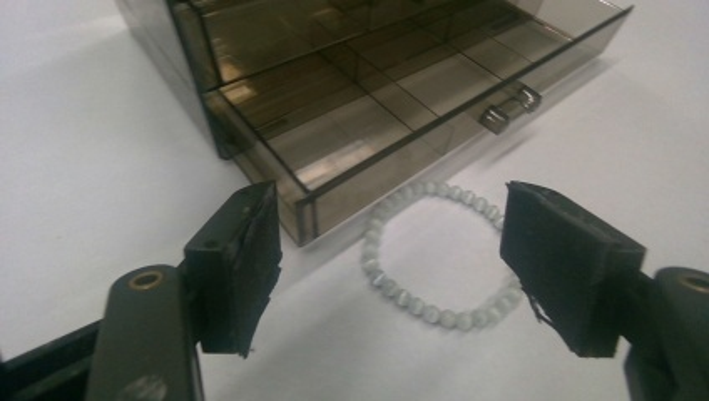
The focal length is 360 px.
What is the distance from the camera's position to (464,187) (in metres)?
0.164

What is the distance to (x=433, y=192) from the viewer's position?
161 millimetres

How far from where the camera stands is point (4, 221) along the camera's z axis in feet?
0.466

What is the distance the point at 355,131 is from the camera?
0.178m

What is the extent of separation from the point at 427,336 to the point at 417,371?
0.040 feet

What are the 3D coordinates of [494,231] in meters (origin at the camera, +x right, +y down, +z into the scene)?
(0.058, 0.013, 0.151)

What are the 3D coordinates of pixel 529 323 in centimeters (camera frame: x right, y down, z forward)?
(6.2, 4.4, 12.9)

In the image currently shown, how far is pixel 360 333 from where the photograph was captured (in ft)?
0.408

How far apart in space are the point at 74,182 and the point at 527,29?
0.898 ft

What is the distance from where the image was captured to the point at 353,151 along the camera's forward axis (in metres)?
0.170

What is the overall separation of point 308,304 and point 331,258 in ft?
0.066

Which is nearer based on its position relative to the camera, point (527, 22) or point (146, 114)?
point (146, 114)

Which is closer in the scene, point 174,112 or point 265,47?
point 265,47

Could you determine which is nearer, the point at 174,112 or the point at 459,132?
the point at 459,132

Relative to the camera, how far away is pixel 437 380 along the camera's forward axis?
11.7cm

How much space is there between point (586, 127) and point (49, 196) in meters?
0.256

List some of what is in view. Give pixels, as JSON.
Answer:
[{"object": "white bead bracelet", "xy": [443, 251]}]

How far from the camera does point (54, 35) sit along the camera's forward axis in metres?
0.215
